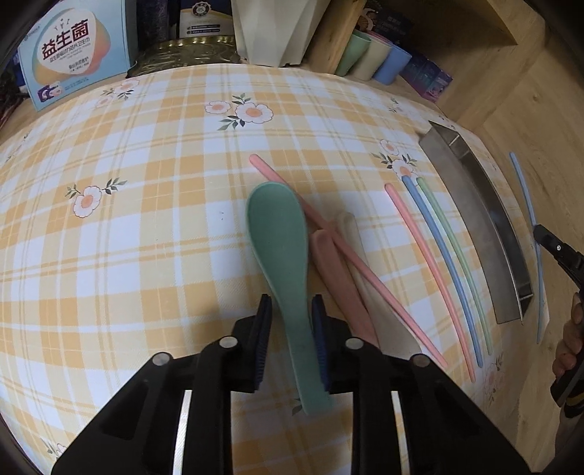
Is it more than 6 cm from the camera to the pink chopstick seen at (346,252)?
yes
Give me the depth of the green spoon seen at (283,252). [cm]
12.7 cm
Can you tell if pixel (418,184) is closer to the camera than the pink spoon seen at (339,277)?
no
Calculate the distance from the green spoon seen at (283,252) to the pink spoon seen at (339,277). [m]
0.044 m
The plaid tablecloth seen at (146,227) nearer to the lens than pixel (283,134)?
yes
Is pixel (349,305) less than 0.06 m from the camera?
no
